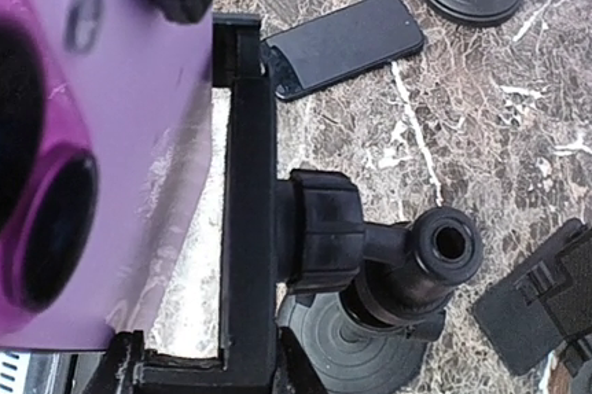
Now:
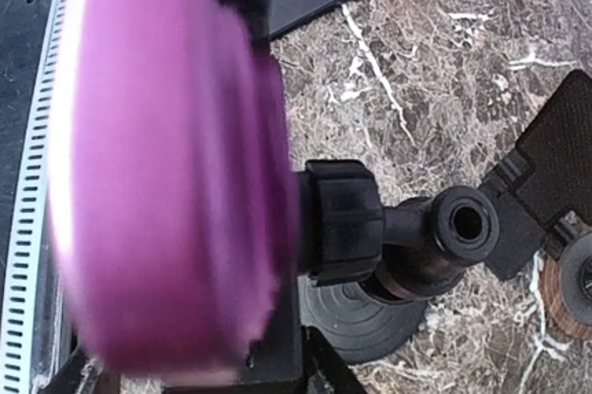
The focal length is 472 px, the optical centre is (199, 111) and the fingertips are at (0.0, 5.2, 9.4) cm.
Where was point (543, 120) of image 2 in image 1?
[590, 239]
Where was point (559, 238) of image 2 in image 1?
[581, 353]
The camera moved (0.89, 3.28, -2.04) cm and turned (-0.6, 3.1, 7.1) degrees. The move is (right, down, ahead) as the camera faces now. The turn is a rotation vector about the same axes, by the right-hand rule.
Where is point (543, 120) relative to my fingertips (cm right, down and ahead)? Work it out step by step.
In image 1: (590, 239)
Lens distortion: too large to triangulate
Depth by eye: about 20.1 cm
Right of the camera: about 17.9 cm
Down from the camera: about 0.5 cm
From the fingertips = (right, down, depth) - fingertips = (17.9, 0.5, 20.1) - (0.0, 5.2, 9.4) = (17.9, -4.7, 10.7) cm
Is that point where the fingertips would close? no
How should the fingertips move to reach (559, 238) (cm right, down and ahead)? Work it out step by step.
In image 1: (581, 353)
Lens distortion: too large to triangulate
Depth by eye: about 21.2 cm
Right of the camera: about 20.9 cm
Down from the camera: about 7.4 cm
From the fingertips = (right, down, depth) - fingertips = (20.9, 7.4, 21.2) - (0.0, 5.2, 9.4) = (20.9, 2.2, 11.8) cm
Is that point where the fingertips would close? no
